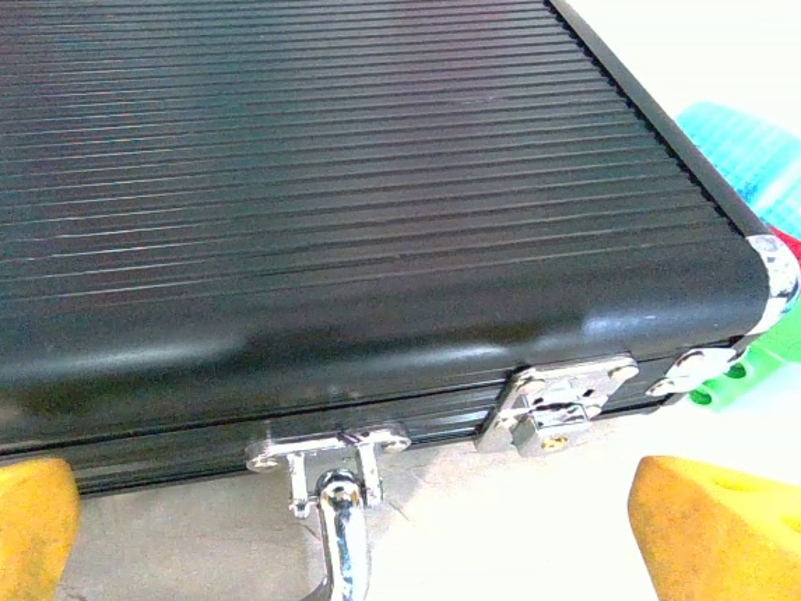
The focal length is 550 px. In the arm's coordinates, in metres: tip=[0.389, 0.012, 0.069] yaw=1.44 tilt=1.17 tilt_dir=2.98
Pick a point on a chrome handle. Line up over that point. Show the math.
Chrome handle: at (341, 533)
Spot straight below the gripper: (342, 537)
Gap right in the image ≈ 0.000 m
Gap up in the image ≈ 0.001 m
Image right, in the arm's axes = (cos(yaw), sin(yaw)) = (cos(1.44), sin(1.44)) = (0.130, 0.991)
Image up, in the arm's axes = (-sin(yaw), cos(yaw)) = (-0.991, 0.130)
Move = gap right · image right + gap up · image up = 0.000 · (0.130, 0.991) + 0.001 · (-0.991, 0.130) = (-0.001, 0.000) m
Goal = tip + move = (0.389, 0.012) + (-0.001, 0.000) = (0.388, 0.012) m
Distance to move = √((-0.001)² + 0.000²) = 0.001 m
Lined up already (within 0.02 m)? 0.001 < 0.02, so yes
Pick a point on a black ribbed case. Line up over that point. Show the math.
Black ribbed case: at (299, 169)
Spot straight below the gripper: (342, 537)
Gap right in the image ≈ -0.013 m
Gap up in the image ≈ 0.065 m
Image right, in the arm's axes = (cos(yaw), sin(yaw)) = (cos(1.44), sin(1.44)) = (0.130, 0.991)
Image up, in the arm's axes = (-sin(yaw), cos(yaw)) = (-0.991, 0.130)
Move = gap right · image right + gap up · image up = -0.013 · (0.130, 0.991) + 0.065 · (-0.991, 0.130) = (-0.066, -0.004) m
Goal = tip + move = (0.389, 0.012) + (-0.066, -0.004) = (0.323, 0.008) m
Distance to move = √((-0.066)² + (-0.004)²) = 0.066 m
Lined up already (within 0.02 m)? 0.066 ≥ 0.02, so no
